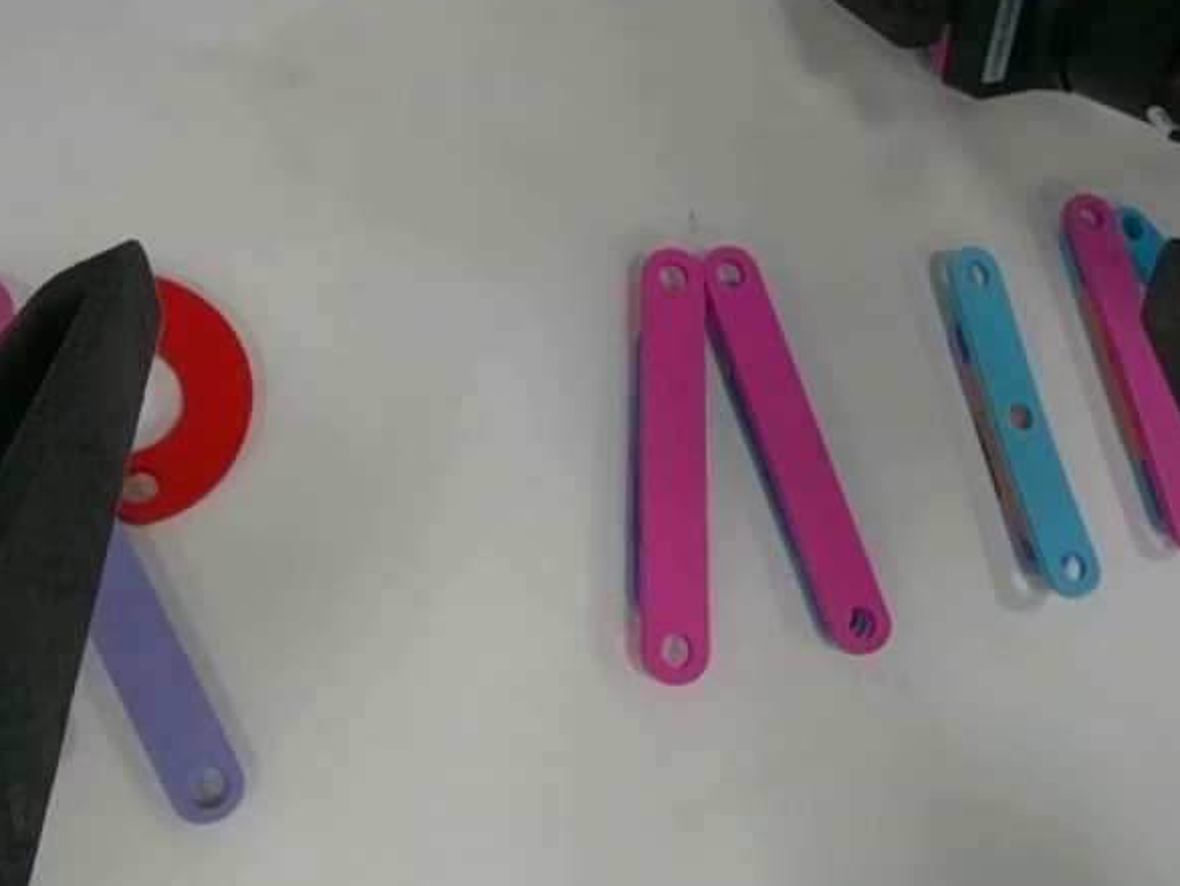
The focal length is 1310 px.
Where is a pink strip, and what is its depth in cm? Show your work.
Position in the image: (803, 481)
Edge pixels: (716, 252), (867, 652)
Span in the image = sqrt((867 - 716)^2 + (652 - 252)^2) = 428 px
True span: about 12.8 cm
Distance = focal length * true span / span in the image = 1310 * 12.8 / 428 = 39.2 cm
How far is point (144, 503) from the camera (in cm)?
33.3
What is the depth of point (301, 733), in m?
0.330
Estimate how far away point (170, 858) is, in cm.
31.1
